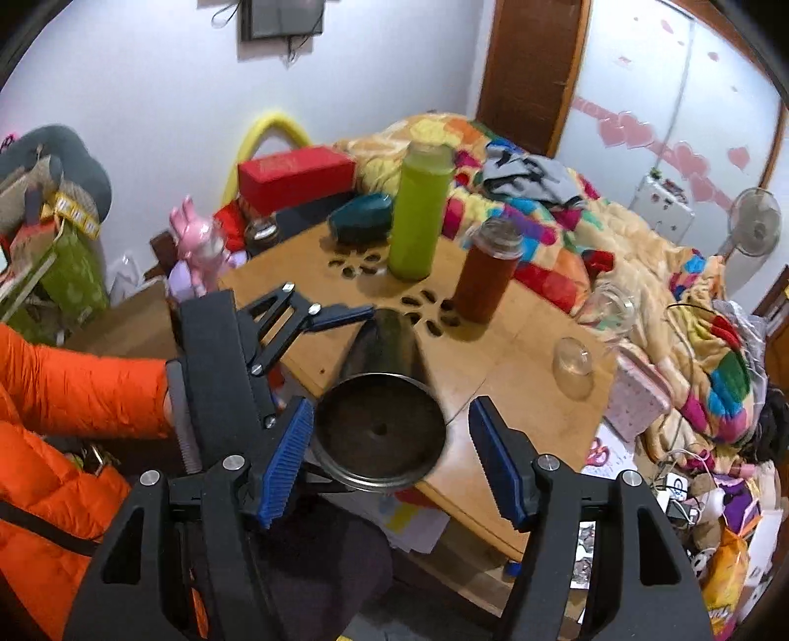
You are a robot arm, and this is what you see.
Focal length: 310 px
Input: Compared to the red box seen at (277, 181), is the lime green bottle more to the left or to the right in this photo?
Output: right
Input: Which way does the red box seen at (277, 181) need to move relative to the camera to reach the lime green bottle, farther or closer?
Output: closer
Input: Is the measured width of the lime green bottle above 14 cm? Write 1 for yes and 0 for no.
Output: 0
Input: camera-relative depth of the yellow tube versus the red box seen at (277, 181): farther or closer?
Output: farther
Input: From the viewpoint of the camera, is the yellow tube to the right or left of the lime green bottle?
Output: left
